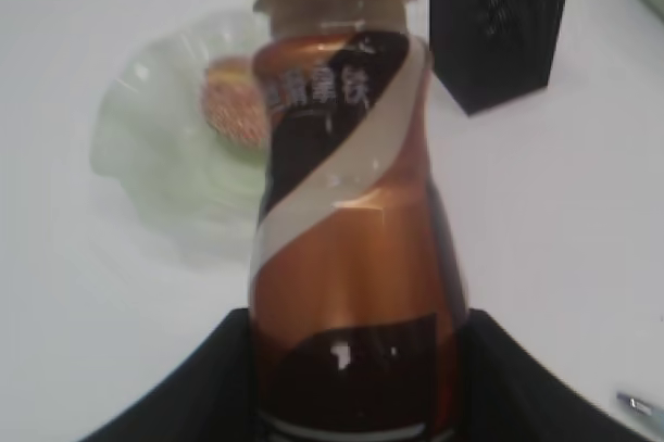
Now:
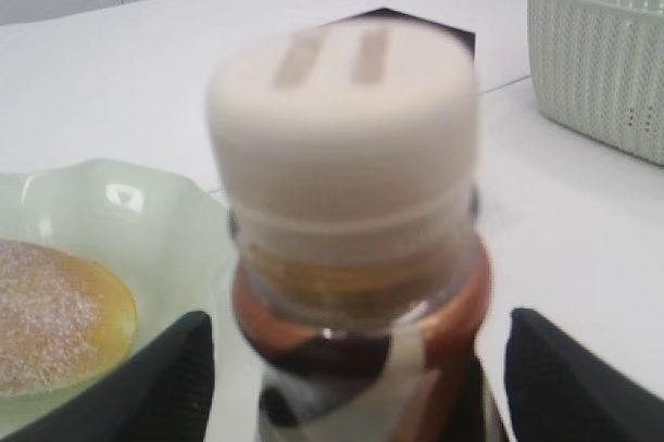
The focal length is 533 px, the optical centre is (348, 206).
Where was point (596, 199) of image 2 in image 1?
[660, 89]
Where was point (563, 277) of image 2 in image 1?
[610, 141]
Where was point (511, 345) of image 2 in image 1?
on the gripper
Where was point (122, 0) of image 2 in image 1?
out of view
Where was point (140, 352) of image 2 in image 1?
on the gripper
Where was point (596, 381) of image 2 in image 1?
on the gripper
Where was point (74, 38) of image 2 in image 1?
out of view
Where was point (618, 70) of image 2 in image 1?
out of view
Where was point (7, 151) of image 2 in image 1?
out of view
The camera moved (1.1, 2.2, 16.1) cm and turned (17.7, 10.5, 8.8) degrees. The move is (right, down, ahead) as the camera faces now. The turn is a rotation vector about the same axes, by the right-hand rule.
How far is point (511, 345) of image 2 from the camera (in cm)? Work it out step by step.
Same point in image 1: it moves with the camera, so can't triangulate
Estimated depth ≈ 11.4 cm
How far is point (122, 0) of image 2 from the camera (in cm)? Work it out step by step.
Same point in image 1: out of view, so can't triangulate
Estimated depth ≈ 85.9 cm
